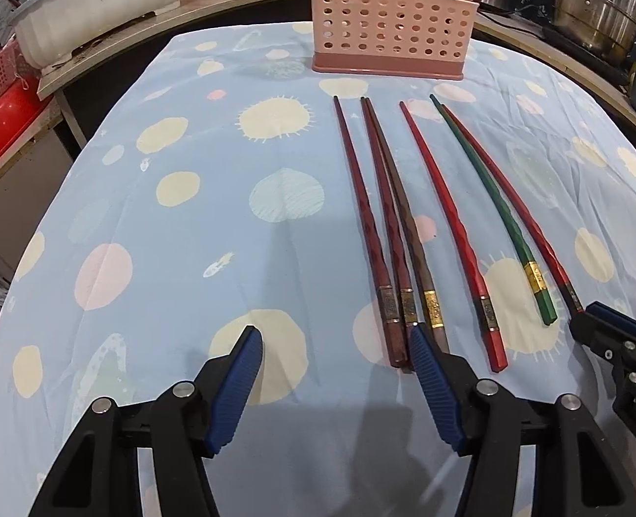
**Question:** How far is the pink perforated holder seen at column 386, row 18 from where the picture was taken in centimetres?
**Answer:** roughly 23.6 cm

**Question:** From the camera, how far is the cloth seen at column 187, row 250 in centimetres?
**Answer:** roughly 16.7 cm

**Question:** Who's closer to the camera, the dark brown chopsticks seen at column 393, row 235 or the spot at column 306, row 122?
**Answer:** the dark brown chopsticks seen at column 393, row 235

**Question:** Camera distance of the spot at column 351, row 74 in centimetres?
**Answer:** roughly 28.7 cm

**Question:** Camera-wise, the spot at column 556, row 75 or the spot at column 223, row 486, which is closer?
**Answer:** the spot at column 223, row 486

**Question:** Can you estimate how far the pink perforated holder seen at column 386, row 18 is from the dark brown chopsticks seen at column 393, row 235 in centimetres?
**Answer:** roughly 24.6 cm

